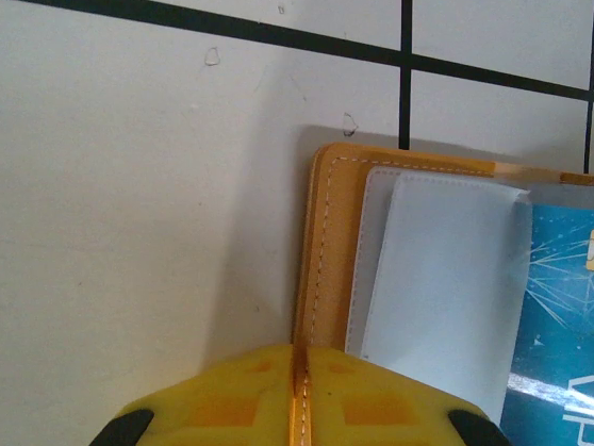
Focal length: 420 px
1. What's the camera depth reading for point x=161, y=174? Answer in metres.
Close to 0.076 metres.
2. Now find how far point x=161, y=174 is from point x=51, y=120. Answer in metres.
0.019 metres
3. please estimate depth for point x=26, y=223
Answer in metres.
0.065 metres.
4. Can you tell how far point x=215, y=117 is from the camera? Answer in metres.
Point x=215, y=117 sits about 0.080 metres away.
